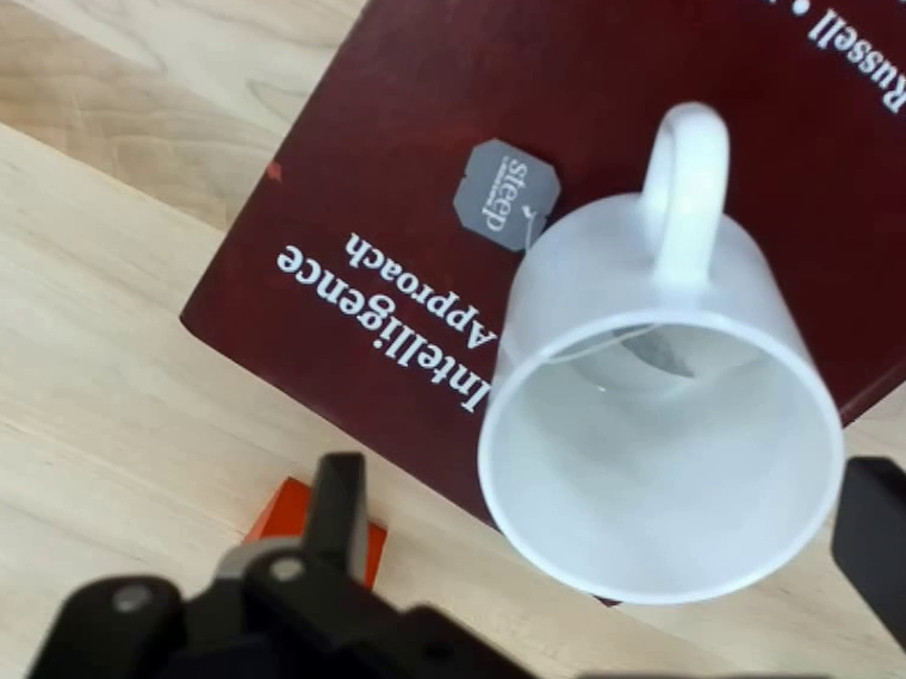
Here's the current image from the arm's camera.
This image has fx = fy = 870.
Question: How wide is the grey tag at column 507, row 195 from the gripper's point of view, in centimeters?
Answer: 2.7 centimeters

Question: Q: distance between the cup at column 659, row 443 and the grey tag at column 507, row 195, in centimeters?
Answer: 8.4 centimeters

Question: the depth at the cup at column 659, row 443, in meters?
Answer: 0.251 meters

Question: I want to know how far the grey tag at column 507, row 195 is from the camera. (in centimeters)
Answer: 25.5 centimeters

